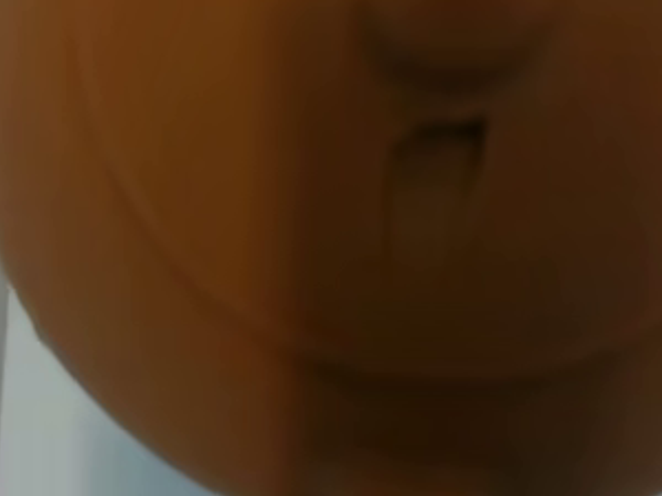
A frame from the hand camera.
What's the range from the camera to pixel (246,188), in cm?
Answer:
10.0
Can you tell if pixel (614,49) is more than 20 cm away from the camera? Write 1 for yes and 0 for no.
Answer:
0
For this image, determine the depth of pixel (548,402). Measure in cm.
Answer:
10.1
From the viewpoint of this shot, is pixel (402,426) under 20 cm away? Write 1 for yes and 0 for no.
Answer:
1
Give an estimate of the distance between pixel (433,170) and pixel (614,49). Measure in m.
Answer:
0.016
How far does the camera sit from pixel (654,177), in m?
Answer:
0.099
